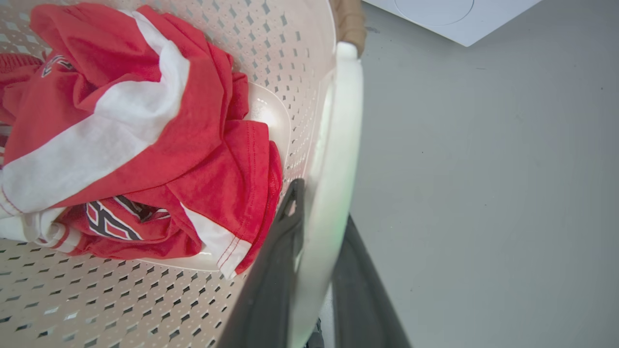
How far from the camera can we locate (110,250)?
21.4 centimetres
